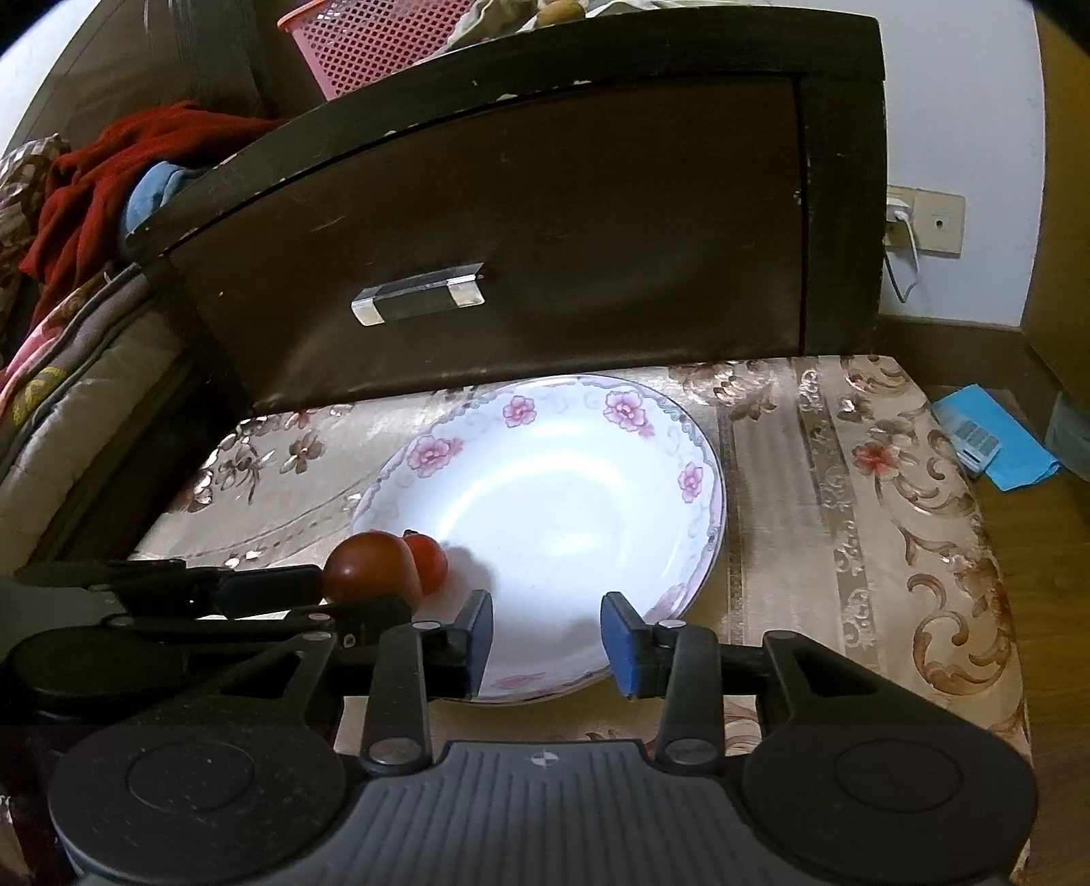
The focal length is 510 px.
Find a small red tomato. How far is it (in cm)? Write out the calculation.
Location: (429, 555)
Opposite edges: (419, 533), (440, 589)
Span in pixels = sqrt((440 - 419)^2 + (589 - 533)^2) = 60 px
Actual span: about 2.8 cm
Depth = focal length * actual span / span in pixels = 510 * 2.8 / 60 = 23.8 cm
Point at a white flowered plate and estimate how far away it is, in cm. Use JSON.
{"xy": [558, 493], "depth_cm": 25.6}
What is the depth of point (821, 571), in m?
0.190
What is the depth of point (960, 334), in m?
0.542
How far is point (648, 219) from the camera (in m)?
0.234
